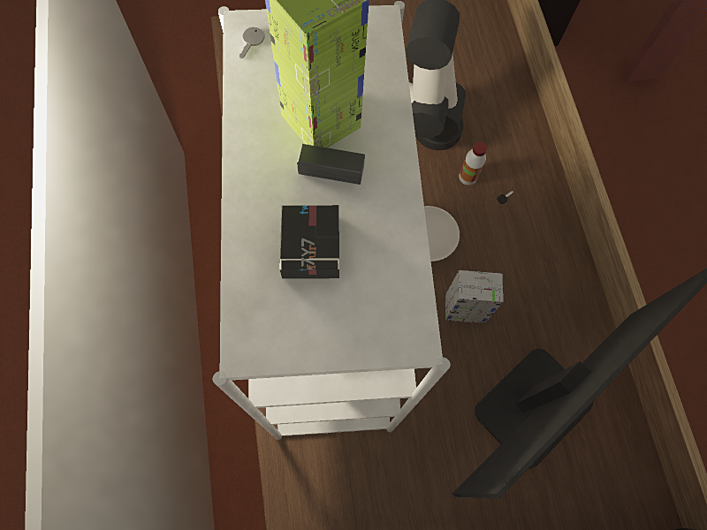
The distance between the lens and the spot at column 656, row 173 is two hundred twenty-eight centimetres.
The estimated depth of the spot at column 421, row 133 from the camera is one hundred thirty-nine centimetres.
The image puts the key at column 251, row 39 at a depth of seventy-seven centimetres.
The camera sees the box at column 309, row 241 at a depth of sixty-five centimetres.
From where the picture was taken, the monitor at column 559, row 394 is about one hundred six centimetres away.
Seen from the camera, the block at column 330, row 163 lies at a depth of sixty-eight centimetres.
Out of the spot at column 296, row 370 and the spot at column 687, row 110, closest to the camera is the spot at column 296, row 370.
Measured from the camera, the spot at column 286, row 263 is sixty-four centimetres away.
